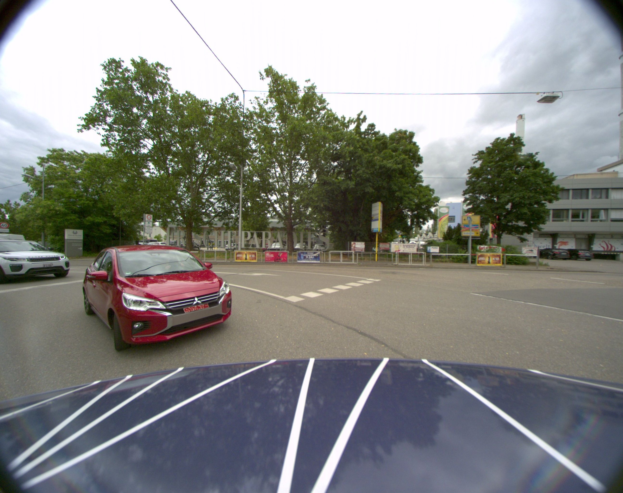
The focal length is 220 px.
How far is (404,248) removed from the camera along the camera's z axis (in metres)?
19.5

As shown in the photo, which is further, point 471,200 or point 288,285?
point 471,200

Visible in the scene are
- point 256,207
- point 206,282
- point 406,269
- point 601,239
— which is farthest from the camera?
point 601,239

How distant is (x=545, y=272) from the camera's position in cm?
1470

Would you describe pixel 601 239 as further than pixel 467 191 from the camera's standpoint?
Yes

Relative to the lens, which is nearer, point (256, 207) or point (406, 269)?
point (406, 269)

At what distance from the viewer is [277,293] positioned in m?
7.04

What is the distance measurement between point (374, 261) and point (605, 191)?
143 feet

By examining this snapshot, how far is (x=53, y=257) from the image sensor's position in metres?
8.88

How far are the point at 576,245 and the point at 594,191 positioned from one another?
8924 millimetres

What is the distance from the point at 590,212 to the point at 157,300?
5773 centimetres

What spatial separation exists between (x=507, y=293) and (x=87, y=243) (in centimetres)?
4596

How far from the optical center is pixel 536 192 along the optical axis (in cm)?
1822

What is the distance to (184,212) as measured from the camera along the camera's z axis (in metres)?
23.1

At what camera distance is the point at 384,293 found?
23.3 feet

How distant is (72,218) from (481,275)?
37.8 m

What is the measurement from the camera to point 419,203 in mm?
18697

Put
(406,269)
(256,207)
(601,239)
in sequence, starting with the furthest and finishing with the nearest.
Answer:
(601,239), (256,207), (406,269)

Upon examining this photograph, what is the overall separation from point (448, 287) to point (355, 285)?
11.5ft

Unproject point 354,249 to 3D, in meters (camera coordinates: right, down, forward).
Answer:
(3.80, 0.01, 19.83)

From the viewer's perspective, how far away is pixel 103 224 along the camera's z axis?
2719cm

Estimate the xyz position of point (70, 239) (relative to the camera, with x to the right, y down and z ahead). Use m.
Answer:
(-26.75, -1.03, 24.18)

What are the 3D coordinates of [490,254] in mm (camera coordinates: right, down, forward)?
(12329, 382, 15181)
